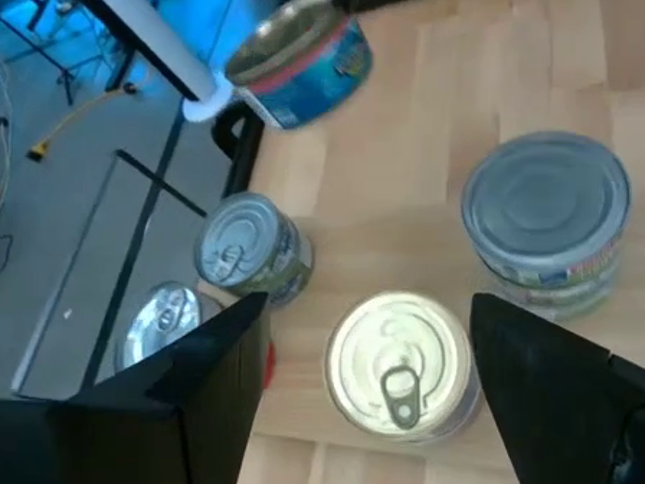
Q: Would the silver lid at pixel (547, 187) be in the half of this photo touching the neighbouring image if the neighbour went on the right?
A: yes
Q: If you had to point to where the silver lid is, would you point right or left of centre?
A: right
